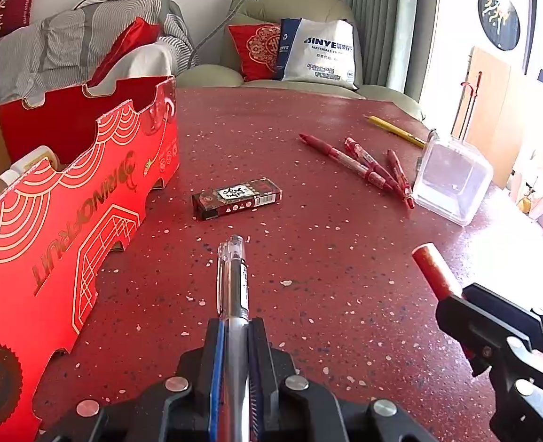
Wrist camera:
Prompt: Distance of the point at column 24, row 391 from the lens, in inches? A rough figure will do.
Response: roughly 3 in

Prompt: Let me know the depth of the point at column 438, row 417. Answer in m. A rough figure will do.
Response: roughly 0.11 m

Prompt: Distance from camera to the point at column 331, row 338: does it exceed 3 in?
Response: yes

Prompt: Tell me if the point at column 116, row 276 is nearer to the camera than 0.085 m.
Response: no

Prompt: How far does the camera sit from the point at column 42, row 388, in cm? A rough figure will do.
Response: roughly 9 cm

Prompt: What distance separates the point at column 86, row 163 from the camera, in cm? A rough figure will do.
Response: roughly 11 cm

